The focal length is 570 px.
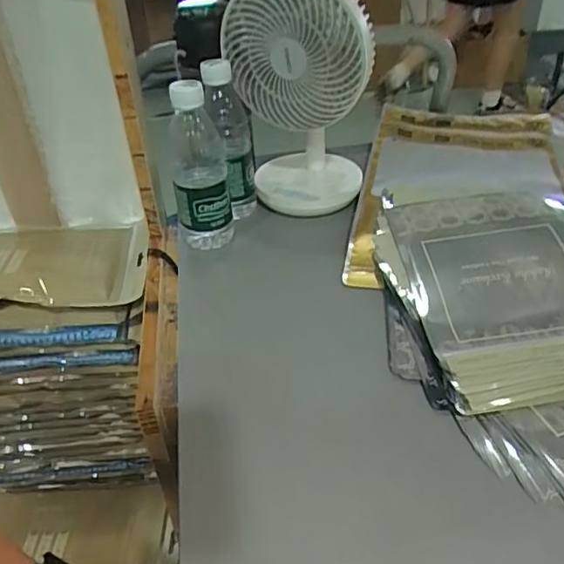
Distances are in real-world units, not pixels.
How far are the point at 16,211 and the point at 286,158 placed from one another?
343 millimetres

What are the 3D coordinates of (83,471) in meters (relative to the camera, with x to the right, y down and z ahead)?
(-0.249, 0.237, 0.710)

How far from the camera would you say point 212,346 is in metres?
0.547

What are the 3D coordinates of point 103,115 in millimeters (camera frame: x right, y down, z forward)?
(-179, -167, 582)

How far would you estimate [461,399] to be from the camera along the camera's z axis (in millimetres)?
439

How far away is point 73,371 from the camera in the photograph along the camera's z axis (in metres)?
0.620

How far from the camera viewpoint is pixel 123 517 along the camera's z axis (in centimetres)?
66.0

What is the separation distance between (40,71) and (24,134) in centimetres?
8.0

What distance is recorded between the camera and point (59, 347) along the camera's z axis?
60.0 cm

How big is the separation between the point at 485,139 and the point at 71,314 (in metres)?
0.601

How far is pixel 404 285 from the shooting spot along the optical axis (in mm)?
555

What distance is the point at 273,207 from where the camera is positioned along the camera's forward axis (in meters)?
0.692

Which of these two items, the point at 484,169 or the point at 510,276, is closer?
the point at 510,276

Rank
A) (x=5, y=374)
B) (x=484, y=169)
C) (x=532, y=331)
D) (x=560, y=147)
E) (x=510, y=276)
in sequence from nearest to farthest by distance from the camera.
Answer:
(x=532, y=331) → (x=510, y=276) → (x=5, y=374) → (x=484, y=169) → (x=560, y=147)

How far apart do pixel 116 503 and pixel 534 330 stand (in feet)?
1.685

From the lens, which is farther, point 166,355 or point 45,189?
point 45,189

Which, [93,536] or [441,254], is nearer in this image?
[441,254]

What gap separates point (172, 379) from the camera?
1.677ft

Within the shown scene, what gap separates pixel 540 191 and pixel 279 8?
1.142ft

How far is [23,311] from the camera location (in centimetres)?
57.4

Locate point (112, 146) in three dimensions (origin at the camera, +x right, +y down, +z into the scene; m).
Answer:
(-0.179, -0.144, 0.614)

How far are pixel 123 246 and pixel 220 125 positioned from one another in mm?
173

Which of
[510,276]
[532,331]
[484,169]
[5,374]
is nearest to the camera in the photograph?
[532,331]
